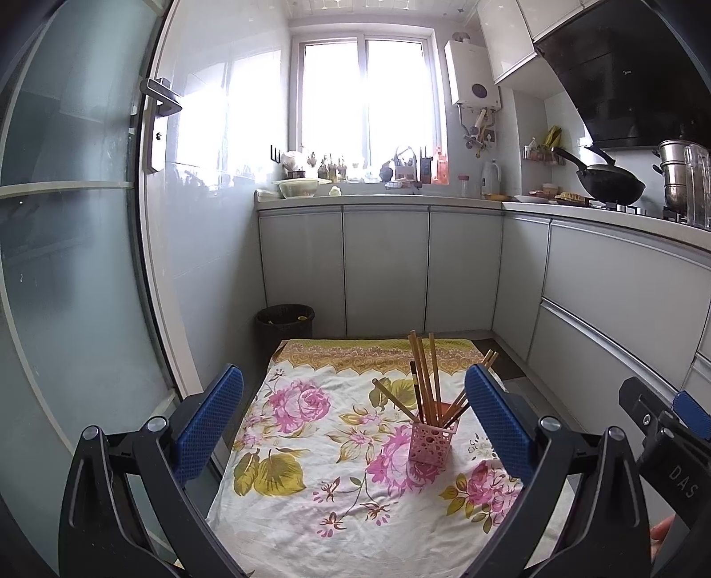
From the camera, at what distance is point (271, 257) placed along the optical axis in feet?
4.142

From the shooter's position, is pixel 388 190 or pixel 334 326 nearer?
pixel 334 326

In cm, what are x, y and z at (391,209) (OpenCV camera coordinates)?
(16.1, -37.0, 120.6)

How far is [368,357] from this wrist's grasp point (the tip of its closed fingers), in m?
0.645

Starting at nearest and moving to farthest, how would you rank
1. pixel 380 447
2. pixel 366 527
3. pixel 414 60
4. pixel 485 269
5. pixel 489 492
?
pixel 366 527 → pixel 489 492 → pixel 380 447 → pixel 485 269 → pixel 414 60

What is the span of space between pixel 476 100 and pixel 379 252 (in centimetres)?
128.1

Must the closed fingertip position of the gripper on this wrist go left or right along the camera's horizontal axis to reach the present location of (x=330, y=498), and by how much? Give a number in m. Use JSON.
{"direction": "left", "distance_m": 0.040}

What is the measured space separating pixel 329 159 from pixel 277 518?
1842 millimetres

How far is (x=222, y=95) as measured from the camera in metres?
0.702

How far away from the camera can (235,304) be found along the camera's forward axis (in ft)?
3.147

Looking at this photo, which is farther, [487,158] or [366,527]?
[487,158]

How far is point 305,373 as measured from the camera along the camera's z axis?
0.688 metres

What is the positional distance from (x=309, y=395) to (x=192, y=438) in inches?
22.69

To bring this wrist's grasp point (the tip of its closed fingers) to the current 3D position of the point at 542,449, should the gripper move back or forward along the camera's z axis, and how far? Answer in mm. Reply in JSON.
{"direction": "back", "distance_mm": 74}

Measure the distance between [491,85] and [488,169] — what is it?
2.095 feet

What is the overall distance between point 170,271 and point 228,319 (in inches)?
20.09

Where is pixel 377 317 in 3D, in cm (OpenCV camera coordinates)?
(11.0, 13.2, 136.4)

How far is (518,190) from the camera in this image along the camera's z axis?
1409 millimetres

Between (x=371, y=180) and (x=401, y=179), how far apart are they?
224 mm

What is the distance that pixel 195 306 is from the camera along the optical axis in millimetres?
676

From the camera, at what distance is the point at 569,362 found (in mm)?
740

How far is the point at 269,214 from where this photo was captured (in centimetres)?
120.1

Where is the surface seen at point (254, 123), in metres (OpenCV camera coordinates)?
(-0.481, -0.795, 1.067)

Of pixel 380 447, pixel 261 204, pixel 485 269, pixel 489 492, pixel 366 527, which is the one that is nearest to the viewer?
pixel 366 527

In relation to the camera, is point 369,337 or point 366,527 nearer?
point 366,527

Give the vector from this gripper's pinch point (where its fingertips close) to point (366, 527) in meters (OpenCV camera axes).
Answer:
(0.016, 0.313, 0.162)

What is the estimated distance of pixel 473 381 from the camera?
0.349 ft
